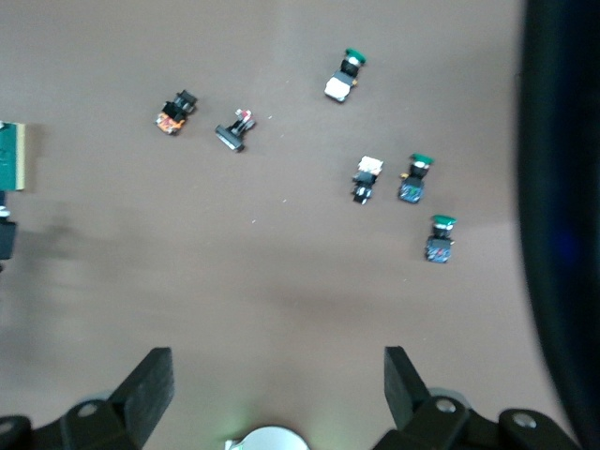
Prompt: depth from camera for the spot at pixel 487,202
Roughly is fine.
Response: 62 cm, roughly.

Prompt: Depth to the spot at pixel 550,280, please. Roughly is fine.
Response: About 27 cm.

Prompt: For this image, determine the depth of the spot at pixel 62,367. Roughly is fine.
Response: The camera is 73 cm from the spot at pixel 62,367.

